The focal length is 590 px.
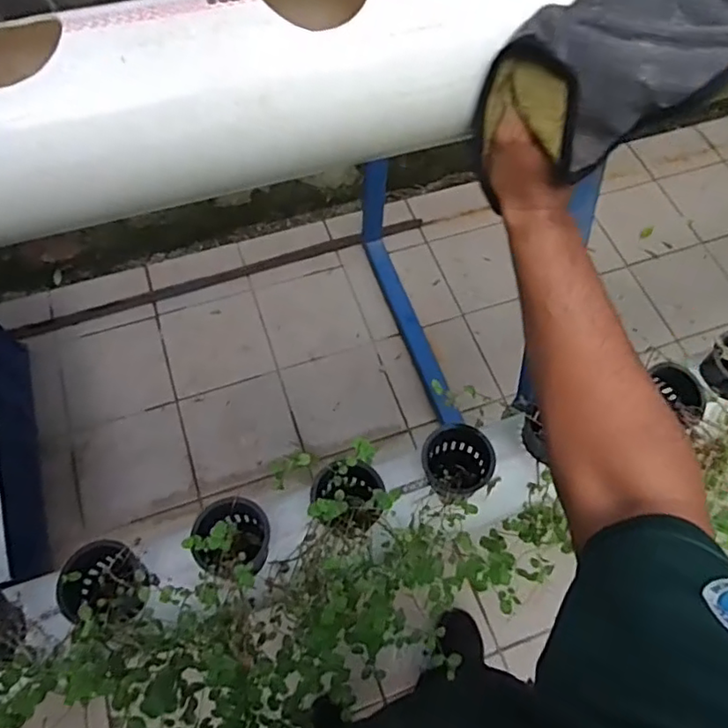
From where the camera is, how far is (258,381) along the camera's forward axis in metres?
1.681

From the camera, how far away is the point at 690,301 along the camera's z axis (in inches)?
72.22

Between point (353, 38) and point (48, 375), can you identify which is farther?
point (48, 375)

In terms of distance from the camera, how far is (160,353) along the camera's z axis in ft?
5.545

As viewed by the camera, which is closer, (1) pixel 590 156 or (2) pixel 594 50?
(2) pixel 594 50

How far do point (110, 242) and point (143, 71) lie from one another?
1.646 m

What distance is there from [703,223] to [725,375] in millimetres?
1512

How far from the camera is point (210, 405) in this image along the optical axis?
1.653 metres

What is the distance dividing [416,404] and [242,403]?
49.0 centimetres

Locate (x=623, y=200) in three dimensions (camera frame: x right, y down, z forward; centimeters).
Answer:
(86.5, -54.5, 195.2)

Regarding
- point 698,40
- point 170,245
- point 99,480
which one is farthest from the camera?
point 170,245

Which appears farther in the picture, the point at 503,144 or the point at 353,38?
the point at 503,144

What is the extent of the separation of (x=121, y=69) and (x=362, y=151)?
0.472ft

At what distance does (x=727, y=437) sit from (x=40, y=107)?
0.727m

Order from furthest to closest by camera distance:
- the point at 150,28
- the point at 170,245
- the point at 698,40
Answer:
the point at 170,245, the point at 698,40, the point at 150,28

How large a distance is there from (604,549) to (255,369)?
144.1 centimetres

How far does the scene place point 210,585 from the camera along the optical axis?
0.552m

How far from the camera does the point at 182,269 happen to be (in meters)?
1.851

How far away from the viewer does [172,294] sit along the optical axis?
1791mm

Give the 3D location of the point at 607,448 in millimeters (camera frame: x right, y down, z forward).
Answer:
(153, 53, 367)

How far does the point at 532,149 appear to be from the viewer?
36.7 cm

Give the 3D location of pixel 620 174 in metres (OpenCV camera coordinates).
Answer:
(0.869, -0.641, 1.988)

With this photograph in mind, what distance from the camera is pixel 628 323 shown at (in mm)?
1798
